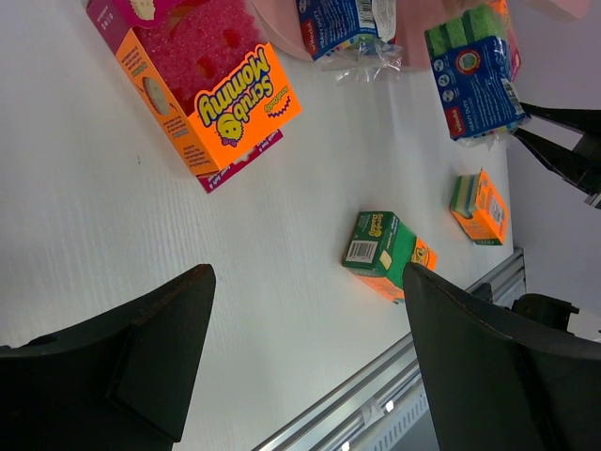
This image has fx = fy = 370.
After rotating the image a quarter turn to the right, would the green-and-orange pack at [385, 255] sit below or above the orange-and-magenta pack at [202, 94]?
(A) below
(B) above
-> (A)
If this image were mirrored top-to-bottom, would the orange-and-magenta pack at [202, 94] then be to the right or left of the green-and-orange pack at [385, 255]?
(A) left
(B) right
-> (A)
